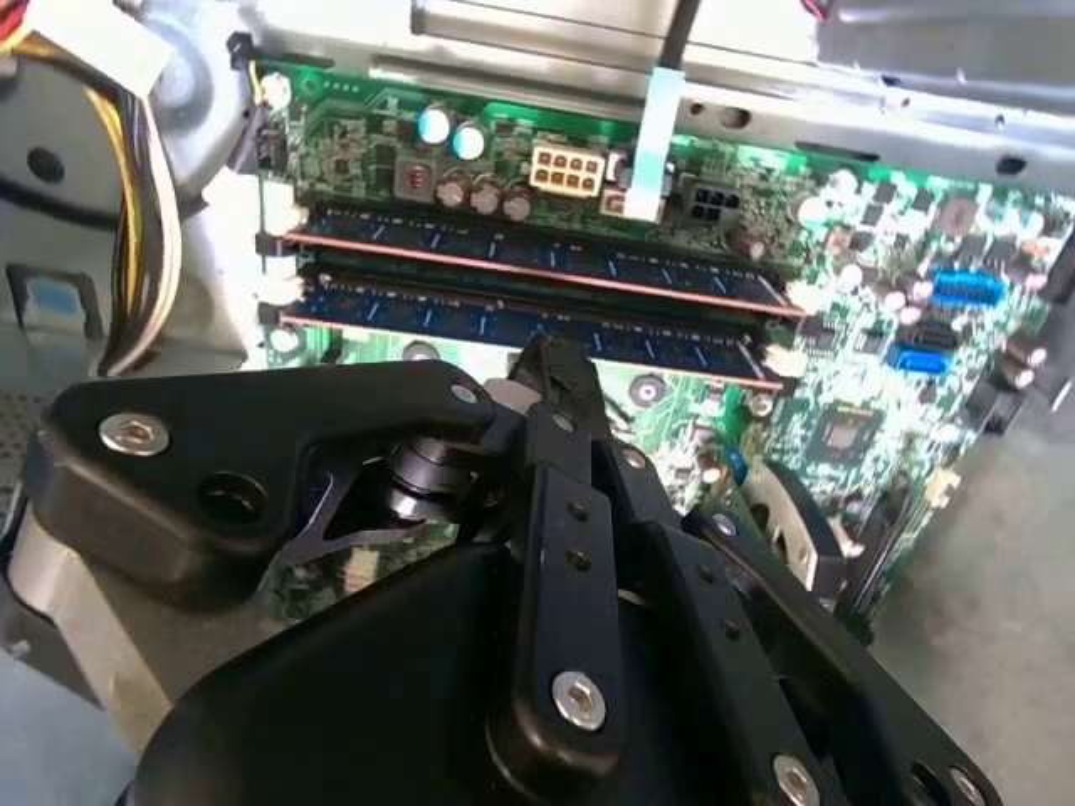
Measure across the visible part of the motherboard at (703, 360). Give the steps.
Physical size ~ 21.9 cm
Edges: (303, 289), (994, 412)
Apparent size = sqrt((994 - 303)**2 + (412 - 289)**2) = 702 px
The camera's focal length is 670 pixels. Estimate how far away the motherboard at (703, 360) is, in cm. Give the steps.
Distance = focal length * physical size / apparent size = 670 * 21.9 / 702 = 20.9 cm
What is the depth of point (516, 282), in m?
0.193
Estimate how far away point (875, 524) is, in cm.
24.3
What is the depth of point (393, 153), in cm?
18.3
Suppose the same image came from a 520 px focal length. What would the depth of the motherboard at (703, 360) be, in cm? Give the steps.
Distance = focal length * physical size / apparent size = 520 * 21.9 / 702 = 16.2 cm
